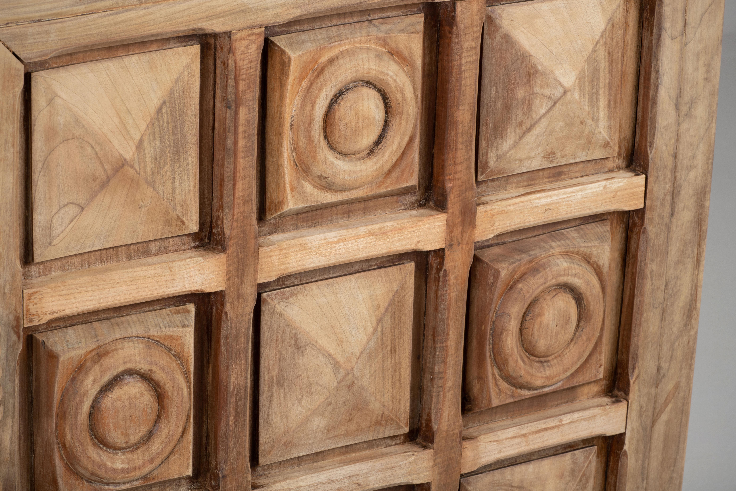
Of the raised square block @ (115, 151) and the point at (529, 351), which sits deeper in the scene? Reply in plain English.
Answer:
The point at (529, 351) is more distant.
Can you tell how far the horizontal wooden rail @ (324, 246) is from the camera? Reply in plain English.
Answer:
99.3 cm.
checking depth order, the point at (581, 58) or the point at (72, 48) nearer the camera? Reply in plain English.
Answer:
The point at (72, 48) is nearer.
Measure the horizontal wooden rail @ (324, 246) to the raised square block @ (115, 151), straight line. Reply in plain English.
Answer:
Just about 13.8 cm.
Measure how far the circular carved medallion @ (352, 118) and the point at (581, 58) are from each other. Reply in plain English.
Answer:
Somewhere around 16.3 cm.
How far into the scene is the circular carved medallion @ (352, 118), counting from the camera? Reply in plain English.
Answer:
The depth is 98.9 cm.
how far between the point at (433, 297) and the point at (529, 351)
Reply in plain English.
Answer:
They're about 9.0 cm apart.
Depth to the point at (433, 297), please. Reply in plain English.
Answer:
Somewhere near 104.3 cm.
